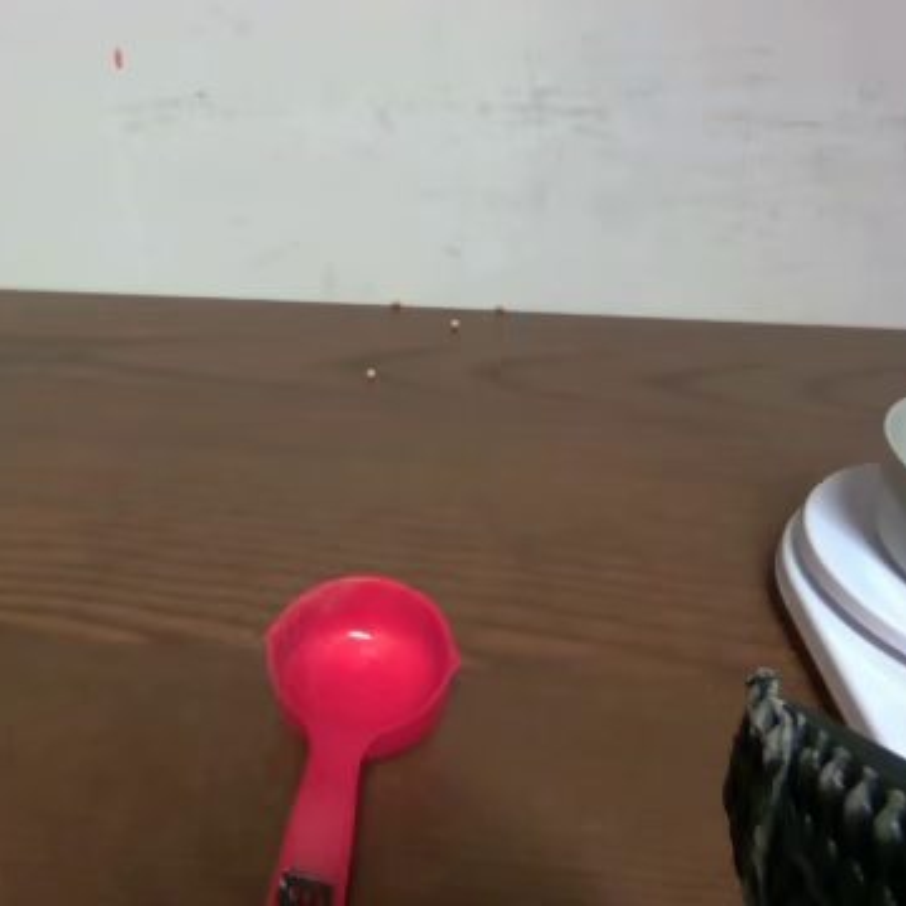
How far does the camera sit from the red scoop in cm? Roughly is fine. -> It's about 30 cm away.
